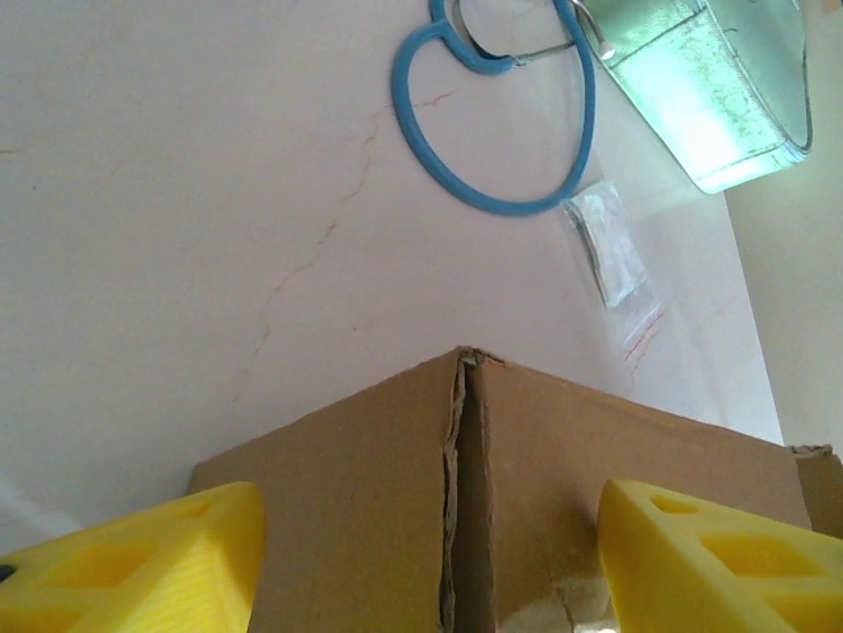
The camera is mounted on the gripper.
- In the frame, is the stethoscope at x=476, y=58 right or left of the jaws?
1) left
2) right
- 2
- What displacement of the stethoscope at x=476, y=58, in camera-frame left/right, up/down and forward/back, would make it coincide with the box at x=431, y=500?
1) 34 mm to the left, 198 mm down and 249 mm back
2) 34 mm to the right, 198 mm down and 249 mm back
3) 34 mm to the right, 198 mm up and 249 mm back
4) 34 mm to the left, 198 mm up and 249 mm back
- 1
